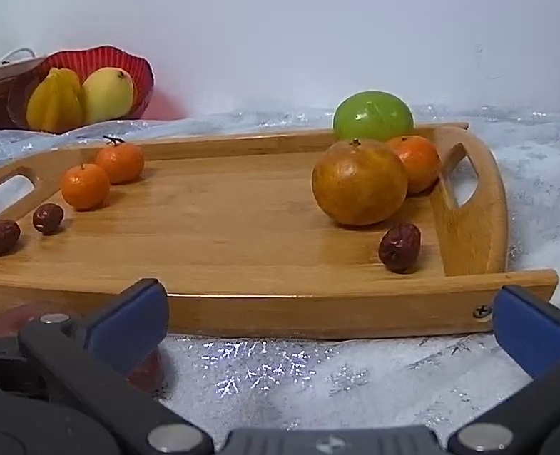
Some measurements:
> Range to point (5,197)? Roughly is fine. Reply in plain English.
It's 16 inches away.
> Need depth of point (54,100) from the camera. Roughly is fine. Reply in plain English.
The camera is 24 inches from point (54,100).
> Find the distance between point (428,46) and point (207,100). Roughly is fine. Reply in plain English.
About 14 inches, straight-line.
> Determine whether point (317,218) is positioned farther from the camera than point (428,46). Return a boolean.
false
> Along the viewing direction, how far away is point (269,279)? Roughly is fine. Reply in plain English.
I'd say 10 inches.
